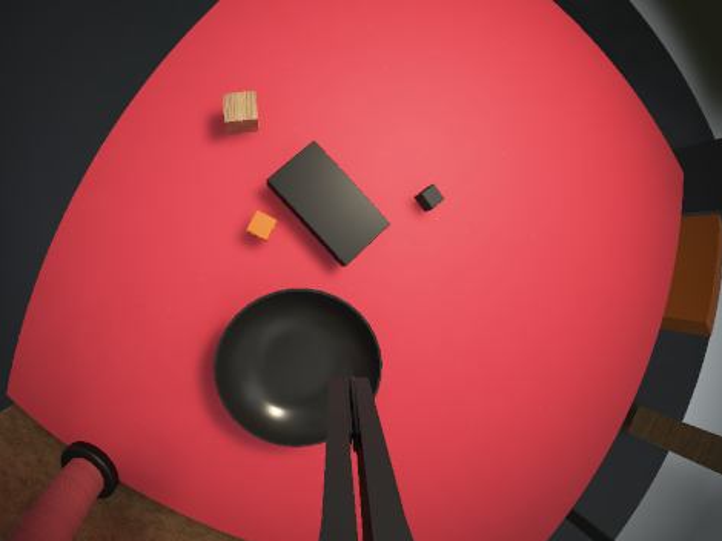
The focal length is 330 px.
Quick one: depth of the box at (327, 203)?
342 mm
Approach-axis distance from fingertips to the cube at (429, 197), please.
265 mm
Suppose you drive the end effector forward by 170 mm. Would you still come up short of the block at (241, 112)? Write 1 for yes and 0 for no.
1
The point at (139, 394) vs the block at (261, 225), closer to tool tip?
the block at (261, 225)
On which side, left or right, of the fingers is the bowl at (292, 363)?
left
